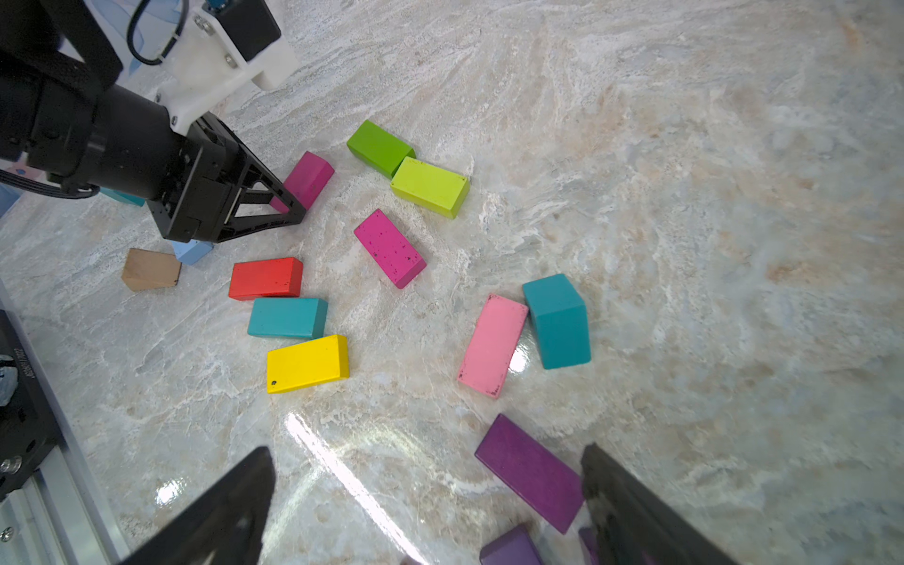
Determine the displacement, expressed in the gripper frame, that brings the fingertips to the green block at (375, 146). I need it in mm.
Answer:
54mm left, 63mm up and 240mm forward to get there.
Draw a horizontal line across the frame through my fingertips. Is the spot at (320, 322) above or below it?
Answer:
In the frame, the spot at (320, 322) is above the fingertips.
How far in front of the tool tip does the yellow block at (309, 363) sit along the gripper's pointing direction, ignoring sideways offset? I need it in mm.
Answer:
The yellow block at (309, 363): 122mm.
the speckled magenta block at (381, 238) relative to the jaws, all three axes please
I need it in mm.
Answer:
It needs 43mm left, 4mm up and 178mm forward.
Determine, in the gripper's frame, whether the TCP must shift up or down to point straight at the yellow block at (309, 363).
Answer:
In the tool frame, pointing straight at the yellow block at (309, 363) requires the gripper to move down.
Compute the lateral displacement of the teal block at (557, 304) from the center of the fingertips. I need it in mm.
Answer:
Looks like 77mm right.
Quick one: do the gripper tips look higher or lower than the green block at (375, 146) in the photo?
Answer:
In the photo, the gripper tips appear lower than the green block at (375, 146).
